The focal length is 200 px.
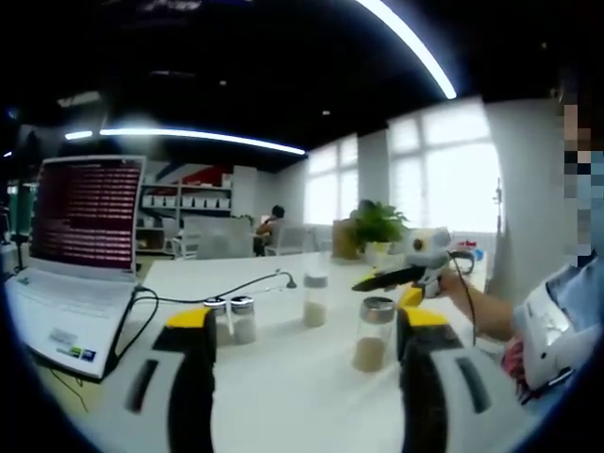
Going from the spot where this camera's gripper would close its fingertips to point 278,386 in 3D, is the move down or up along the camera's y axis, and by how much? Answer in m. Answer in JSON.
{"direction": "down", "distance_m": 0.188}

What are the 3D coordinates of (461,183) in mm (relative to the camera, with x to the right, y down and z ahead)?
(1913, -504, 1856)

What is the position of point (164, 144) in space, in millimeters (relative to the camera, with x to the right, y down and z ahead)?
(-3793, -2101, 3888)

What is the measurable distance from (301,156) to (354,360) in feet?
16.039

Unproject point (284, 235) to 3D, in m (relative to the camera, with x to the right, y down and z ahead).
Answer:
(-0.317, 0.153, 2.669)

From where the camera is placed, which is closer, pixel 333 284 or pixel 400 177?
pixel 333 284

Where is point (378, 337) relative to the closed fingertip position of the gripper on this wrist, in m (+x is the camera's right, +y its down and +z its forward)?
(0.110, 0.121, 0.125)

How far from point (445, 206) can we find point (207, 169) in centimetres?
529.3

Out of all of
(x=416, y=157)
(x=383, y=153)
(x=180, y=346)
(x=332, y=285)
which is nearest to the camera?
(x=180, y=346)

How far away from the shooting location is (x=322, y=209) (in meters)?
4.137

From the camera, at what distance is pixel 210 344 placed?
3.18 inches

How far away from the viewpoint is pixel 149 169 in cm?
376.6

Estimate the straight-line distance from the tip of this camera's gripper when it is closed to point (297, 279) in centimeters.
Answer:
68.8

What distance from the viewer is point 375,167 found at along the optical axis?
2.986 m

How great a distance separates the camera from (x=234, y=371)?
234 millimetres

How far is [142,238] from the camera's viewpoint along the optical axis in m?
3.616

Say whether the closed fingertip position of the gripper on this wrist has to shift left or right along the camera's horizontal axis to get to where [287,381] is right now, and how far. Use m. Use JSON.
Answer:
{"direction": "left", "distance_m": 0.028}

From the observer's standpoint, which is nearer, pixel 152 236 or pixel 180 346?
pixel 180 346

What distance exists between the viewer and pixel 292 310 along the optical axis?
1.617ft

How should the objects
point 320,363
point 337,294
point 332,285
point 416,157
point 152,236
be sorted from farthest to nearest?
1. point 152,236
2. point 416,157
3. point 332,285
4. point 337,294
5. point 320,363

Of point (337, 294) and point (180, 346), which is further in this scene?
point (337, 294)

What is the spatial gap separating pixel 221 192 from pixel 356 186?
134.94 inches

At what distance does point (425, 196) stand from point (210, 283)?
262.8cm

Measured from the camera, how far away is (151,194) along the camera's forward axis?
12.264ft

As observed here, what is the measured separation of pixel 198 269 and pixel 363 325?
0.839 metres

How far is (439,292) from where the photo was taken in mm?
287

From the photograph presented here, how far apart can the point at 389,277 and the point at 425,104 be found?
3.045m
